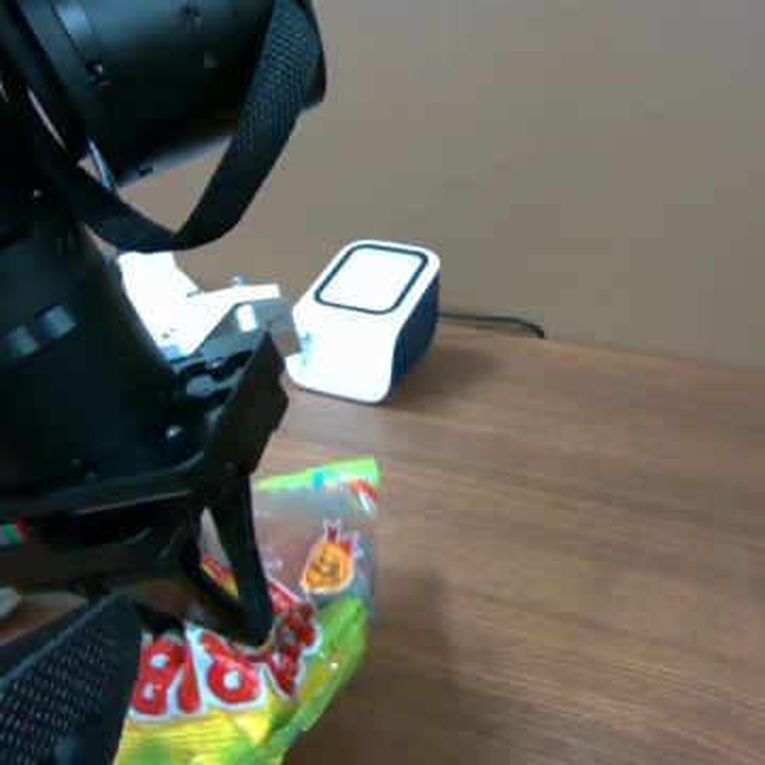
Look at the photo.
**If a vertical line through the gripper splits the frame and I delete the piece lacking the white barcode scanner, is it the right or left piece that gets deleted?**
right

**If the camera image were accidentally flipped horizontally twice, which side of the gripper would the white barcode scanner be on, left or right?**
left

